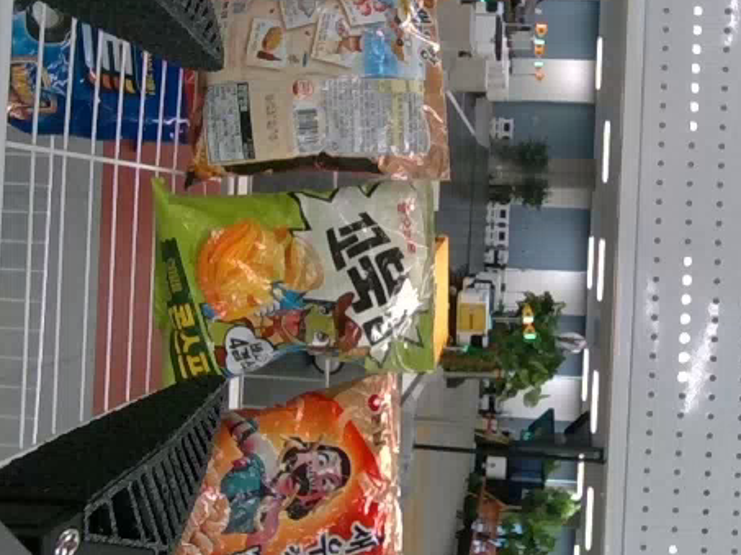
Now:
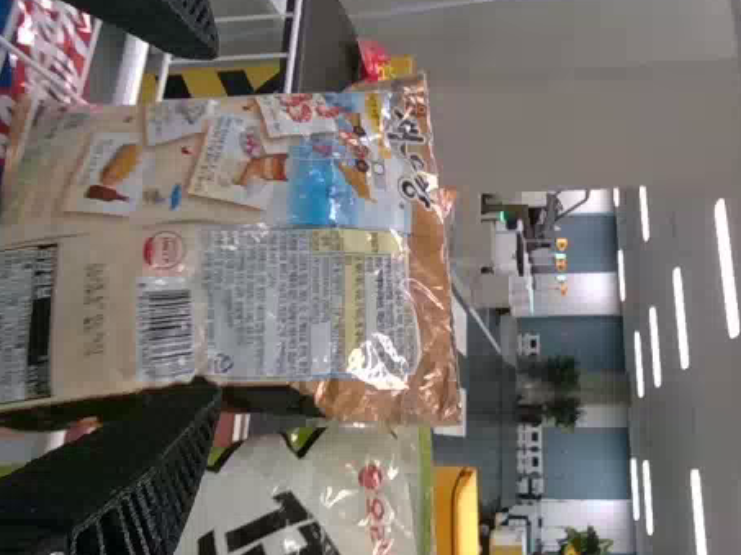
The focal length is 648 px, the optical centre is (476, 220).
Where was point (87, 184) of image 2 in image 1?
[256, 49]
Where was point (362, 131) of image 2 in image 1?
[399, 20]
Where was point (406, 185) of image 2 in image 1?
[423, 52]
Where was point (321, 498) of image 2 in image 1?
[380, 215]
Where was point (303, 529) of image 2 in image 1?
[373, 229]
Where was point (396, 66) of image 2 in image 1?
out of view
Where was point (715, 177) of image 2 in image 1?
out of view
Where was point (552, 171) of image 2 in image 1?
out of view
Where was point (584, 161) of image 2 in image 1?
out of view
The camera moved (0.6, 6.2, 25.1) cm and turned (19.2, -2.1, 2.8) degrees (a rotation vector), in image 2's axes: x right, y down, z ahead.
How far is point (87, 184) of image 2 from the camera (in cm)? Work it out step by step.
In image 1: (256, 49)
Lens distortion: small
With the camera's turn undone = (256, 49) rotated by (-19.2, 2.1, -2.8) degrees = (285, 281)
Disparity in x = 285 − 87 = 198 px
Pixels from centre = 285 − 476 = -191 px
Depth = (focal length × move right − pixels from centre × move ahead) / disparity = (648 × 0.6 − (-191) × 25.1) / 198 = (388.8 − (-4794.1)) / 198 = 5182.9 / 198 = 26.2 cm
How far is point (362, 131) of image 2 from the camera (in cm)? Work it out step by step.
In image 1: (399, 20)
Lens distortion: small
With the camera's turn undone = (399, 20) rotated by (-19.2, 2.1, -2.8) degrees = (422, 247)
Disparity in y = 247 − 131 = 116 px
Pixels from centre = 247 − 220 = 27 px
Depth = (focal length × move down − pixels from centre × move ahead) / disparity = (648 × 6.2 − 27 × 25.1) / 116 = (4017.6 − 677.7) / 116 = 3339.9 / 116 = 28.8 cm
